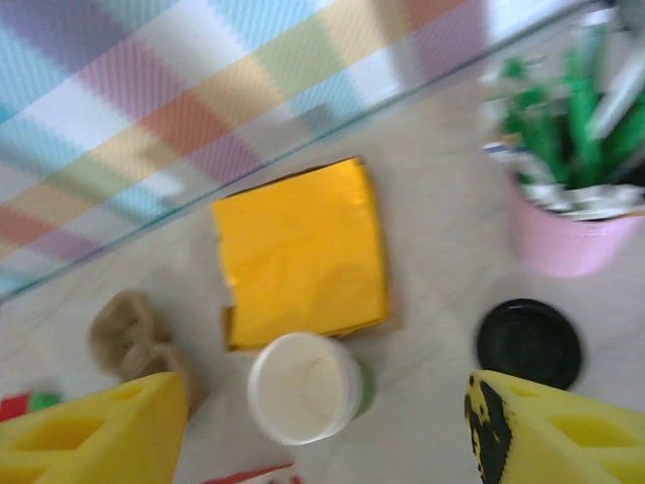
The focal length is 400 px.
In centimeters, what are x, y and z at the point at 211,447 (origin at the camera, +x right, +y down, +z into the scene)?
(-13.5, 25.8, 49.8)

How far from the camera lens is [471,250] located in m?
0.447

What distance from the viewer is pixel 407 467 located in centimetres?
40.3

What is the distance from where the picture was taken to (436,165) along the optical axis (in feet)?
1.631

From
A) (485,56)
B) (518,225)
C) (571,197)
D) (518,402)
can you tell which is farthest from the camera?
(485,56)

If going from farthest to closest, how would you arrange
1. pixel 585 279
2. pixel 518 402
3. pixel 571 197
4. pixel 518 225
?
pixel 585 279, pixel 518 225, pixel 571 197, pixel 518 402

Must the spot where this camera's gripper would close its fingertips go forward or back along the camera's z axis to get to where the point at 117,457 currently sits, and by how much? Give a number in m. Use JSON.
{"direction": "back", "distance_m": 0.028}

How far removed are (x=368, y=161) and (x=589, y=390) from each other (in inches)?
13.99

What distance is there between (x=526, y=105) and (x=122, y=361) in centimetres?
57.0

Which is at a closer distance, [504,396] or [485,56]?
[504,396]

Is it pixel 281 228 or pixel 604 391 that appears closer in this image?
pixel 604 391

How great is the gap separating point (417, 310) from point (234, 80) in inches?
13.82

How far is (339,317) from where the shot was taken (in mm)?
444

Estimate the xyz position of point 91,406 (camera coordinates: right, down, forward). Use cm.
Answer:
(-4.2, 3.1, 7.3)

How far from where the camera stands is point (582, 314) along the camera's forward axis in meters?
0.385

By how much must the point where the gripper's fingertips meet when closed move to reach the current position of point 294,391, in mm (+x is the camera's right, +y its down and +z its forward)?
(-25, 114, 304)

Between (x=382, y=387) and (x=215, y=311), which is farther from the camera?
(x=215, y=311)

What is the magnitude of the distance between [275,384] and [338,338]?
0.408 feet

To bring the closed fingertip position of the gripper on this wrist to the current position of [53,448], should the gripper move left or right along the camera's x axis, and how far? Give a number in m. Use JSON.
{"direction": "left", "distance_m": 0.049}

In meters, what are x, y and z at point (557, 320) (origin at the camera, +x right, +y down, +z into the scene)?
(0.218, 0.070, 0.357)

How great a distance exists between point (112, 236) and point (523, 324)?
663mm

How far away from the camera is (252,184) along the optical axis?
0.631m

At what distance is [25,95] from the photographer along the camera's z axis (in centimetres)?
43.7

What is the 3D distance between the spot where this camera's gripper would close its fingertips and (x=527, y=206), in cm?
26.5

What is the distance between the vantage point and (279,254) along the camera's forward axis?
19.50 inches

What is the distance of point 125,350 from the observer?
22.45 inches

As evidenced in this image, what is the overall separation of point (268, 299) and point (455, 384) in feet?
0.762
